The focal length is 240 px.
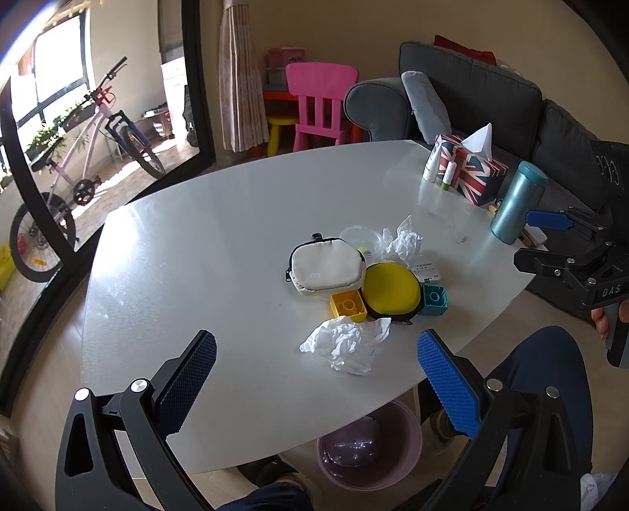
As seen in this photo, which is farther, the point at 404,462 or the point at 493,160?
the point at 493,160

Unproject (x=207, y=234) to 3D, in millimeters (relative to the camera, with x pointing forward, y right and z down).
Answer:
(354, -175, -51)

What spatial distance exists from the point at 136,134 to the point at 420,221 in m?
1.640

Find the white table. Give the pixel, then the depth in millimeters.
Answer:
[196,256], 324 millimeters

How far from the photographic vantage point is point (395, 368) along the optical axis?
23.0 centimetres

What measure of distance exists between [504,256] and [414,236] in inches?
8.47

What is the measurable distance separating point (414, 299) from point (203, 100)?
5.058 ft

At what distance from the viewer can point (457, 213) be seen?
41.2 cm

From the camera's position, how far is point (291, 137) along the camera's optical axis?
1410 millimetres

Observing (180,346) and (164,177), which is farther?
(164,177)

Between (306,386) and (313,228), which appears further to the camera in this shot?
(313,228)

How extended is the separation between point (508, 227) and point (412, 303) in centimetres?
29.3

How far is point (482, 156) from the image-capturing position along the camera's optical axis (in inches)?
15.56

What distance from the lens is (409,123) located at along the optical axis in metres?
0.651

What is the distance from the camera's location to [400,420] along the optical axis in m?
0.424

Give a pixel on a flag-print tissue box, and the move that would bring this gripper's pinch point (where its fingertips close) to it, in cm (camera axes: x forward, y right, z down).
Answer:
(469,172), offset (28.3, 32.5, -23.6)

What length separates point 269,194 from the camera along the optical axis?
422 millimetres

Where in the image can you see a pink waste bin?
[370,448]

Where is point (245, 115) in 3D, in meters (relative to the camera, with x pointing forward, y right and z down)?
(1.124, -0.405, -0.852)

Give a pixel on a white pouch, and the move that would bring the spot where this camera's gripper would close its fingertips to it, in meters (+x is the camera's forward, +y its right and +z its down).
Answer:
(324, 271), offset (0.132, 0.008, -0.030)

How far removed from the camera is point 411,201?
424 millimetres
